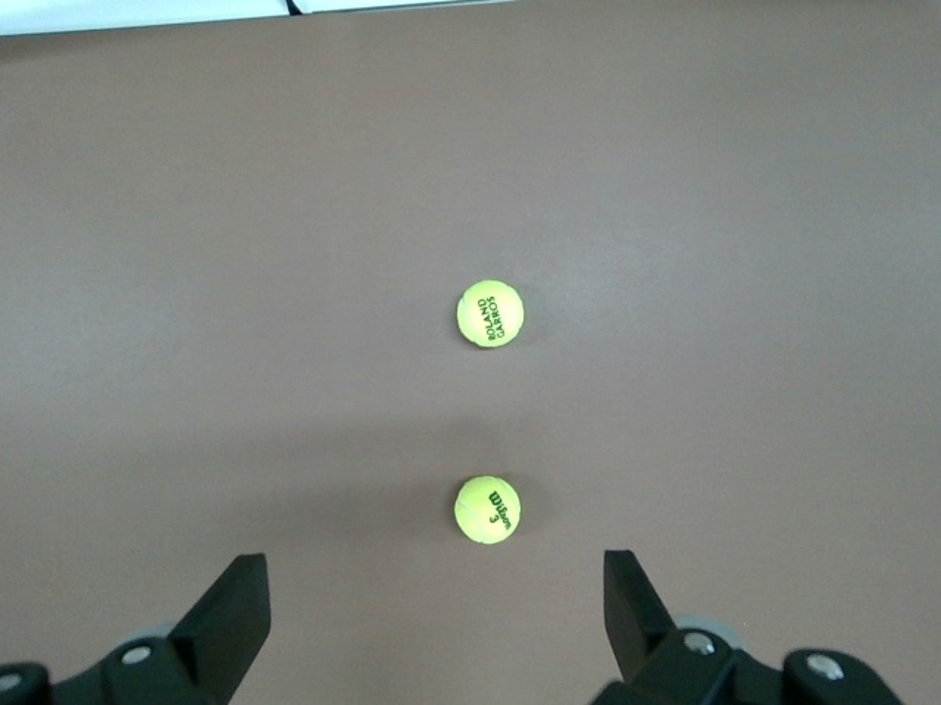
<question>what's the forward distance to the fuzzy yellow-green tennis ball at column 488, row 503 from the fingertips along the gripper's pointing direction</question>
<answer>approx. 15.2 inches</answer>
<question>How far left or right should I steer the arm to line up with the fuzzy yellow-green tennis ball at column 488, row 503?</question>
<answer>1.2 inches to the right</answer>
